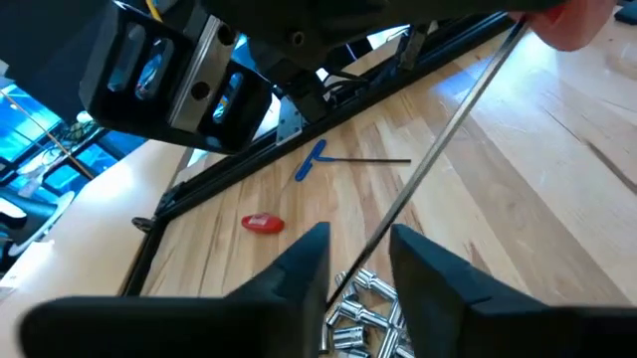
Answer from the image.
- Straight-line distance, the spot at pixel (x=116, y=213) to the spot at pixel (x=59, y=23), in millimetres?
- 2746 mm
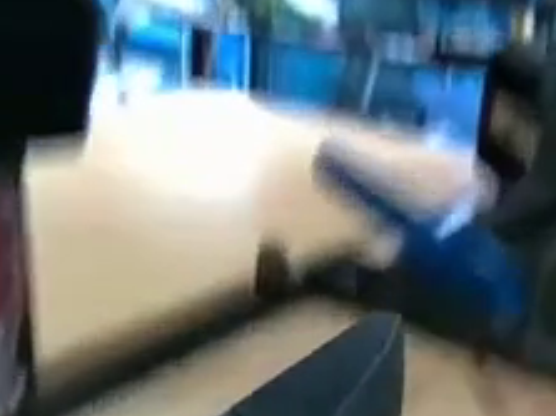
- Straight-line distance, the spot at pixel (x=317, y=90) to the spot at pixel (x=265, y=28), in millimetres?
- 832 mm
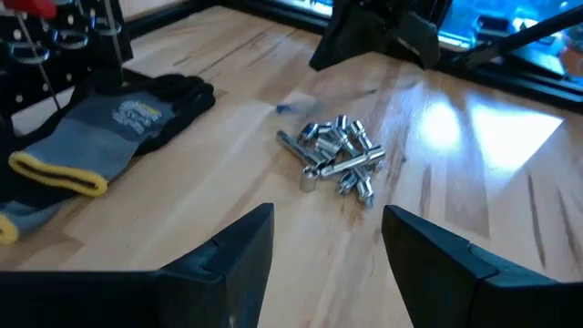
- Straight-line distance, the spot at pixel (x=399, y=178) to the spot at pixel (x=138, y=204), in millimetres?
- 259 mm
